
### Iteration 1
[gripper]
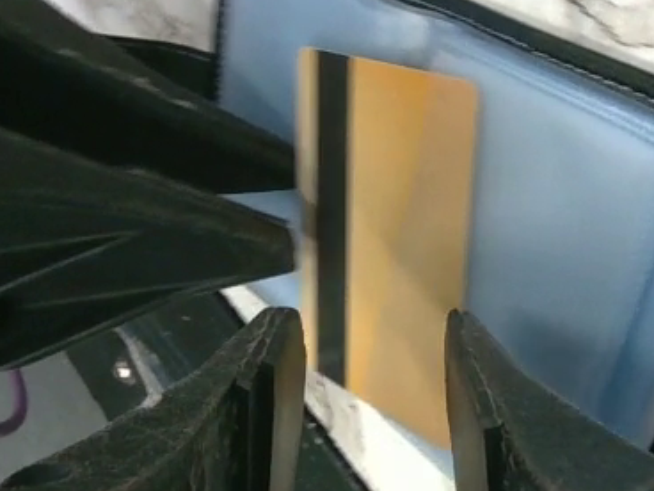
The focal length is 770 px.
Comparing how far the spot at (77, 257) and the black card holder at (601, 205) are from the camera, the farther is the spot at (77, 257).

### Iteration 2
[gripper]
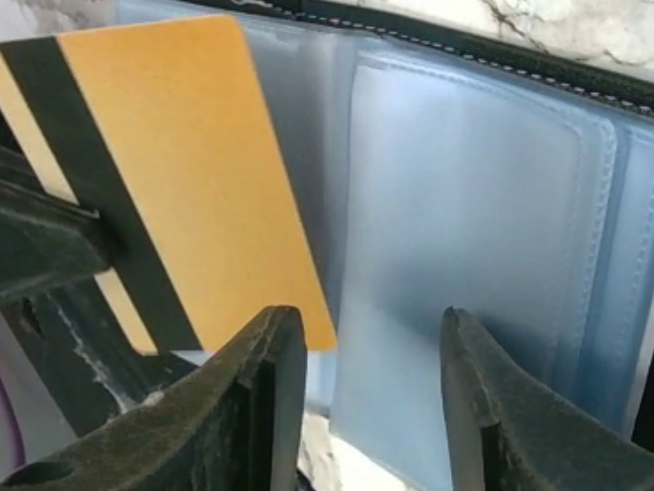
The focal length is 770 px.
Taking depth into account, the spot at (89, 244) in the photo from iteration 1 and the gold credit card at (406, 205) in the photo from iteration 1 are 7.0 centimetres apart.

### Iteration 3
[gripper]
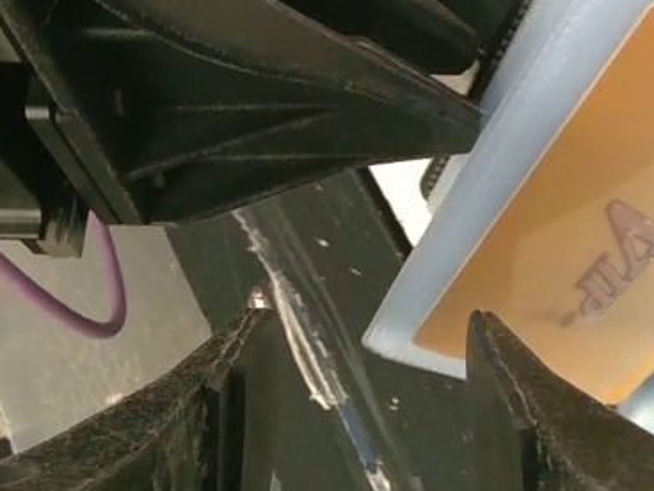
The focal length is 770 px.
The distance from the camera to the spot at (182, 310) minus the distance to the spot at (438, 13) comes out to 18.5 centimetres.
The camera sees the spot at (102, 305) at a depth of 42.9 centimetres.
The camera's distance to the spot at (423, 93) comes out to 15.7 centimetres.

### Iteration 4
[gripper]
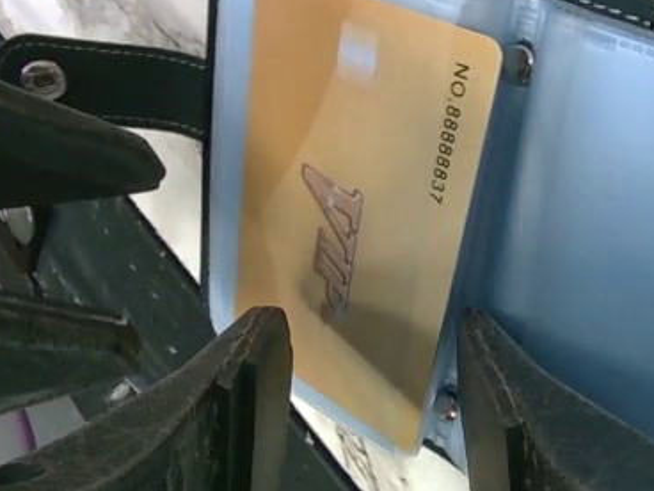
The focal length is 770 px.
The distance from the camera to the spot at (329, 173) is 14.9 centimetres.
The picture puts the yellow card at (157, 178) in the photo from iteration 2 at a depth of 15.9 centimetres.
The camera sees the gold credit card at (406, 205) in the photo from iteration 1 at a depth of 16.8 centimetres.
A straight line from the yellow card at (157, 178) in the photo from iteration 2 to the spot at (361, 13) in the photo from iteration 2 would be 5.3 centimetres long.
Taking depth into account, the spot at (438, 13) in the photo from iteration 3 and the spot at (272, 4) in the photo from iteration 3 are 5.2 centimetres apart.
